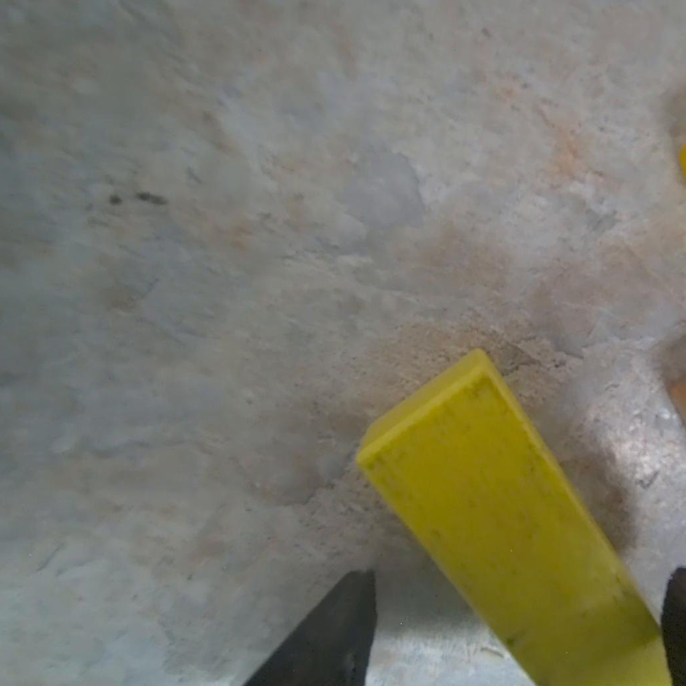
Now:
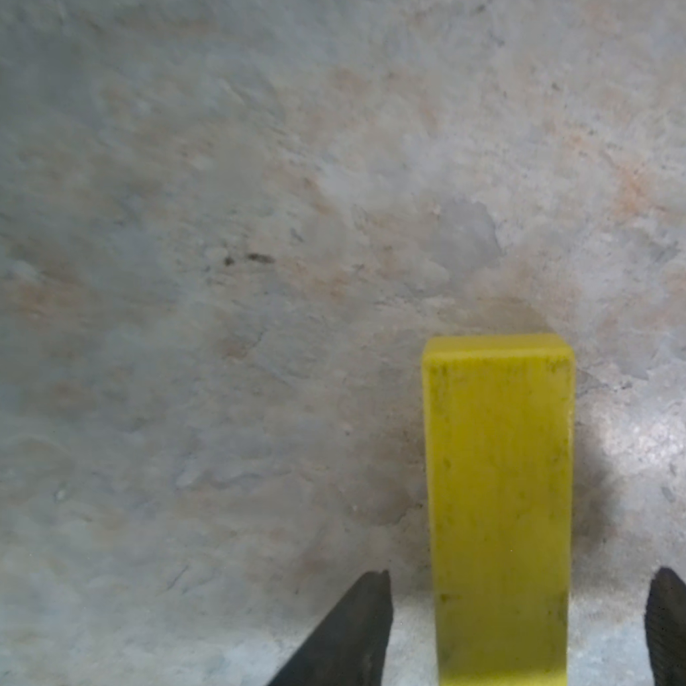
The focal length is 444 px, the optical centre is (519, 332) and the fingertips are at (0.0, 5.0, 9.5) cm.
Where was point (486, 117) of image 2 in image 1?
[409, 60]
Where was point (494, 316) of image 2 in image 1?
[416, 280]
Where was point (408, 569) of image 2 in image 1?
[318, 556]
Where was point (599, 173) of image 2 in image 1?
[533, 130]
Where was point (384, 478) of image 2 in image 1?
[291, 453]
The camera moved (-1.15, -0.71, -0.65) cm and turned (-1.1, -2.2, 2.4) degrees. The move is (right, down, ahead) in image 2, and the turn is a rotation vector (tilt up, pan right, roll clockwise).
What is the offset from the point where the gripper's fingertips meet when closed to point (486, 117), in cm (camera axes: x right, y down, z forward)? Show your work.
In image 1: (409, 60)
Lens distortion: small
Without the rotation = (409, 60) rotated by (1.1, 2.2, -2.4) degrees = (414, 55)
Shift in x = 414 - 486 = -72 px
Pixels from centre = 414 - 519 = -105 px
Depth = (focal length × move right - pixels from centre × move ahead) / shift = (444 × (-1.15) - (-105) × (-0.65)) / (-72) = (-510.6 - 68.25) / (-72) = -578.85 / (-72) = 8.0 cm
Right of the camera ≈ -0.6 cm
Down from the camera ≈ -3.7 cm
From the fingertips = (right, down, depth) - fingertips = (-0.6, -3.7, 8.0) - (0.0, 5.0, 9.5) = (-0.6, -8.7, -1.5) cm
Between the fingers? no
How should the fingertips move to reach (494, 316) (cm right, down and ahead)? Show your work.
In image 1: (416, 280)
Lens distortion: small
Without the rotation = (416, 280) rotated by (1.1, 2.2, -2.4) degrees = (431, 276)
Shift in x = 431 - 494 = -63 px
Pixels from centre = 431 - 519 = -88 px
Depth = (focal length × move right - pixels from centre × move ahead) / shift = (444 × (-1.15) - (-88) × (-0.65)) / (-63) = (-510.6 - 57.2) / (-63) = -567.8 / (-63) = 9.0 cm
Right of the camera = (x - centre x) × depth / focal length = (494 - 519) × 9.0 / 444 = -0.5 cm
Down from the camera = (y - centre y) × depth / focal length = (316 - 332) × 9.0 / 444 = -0.3 cm
From the fingertips = (right, down, depth) - fingertips = (-0.5, -0.3, 9.0) - (0.0, 5.0, 9.5) = (-0.5, -5.3, -0.5) cm
Between the fingers? no
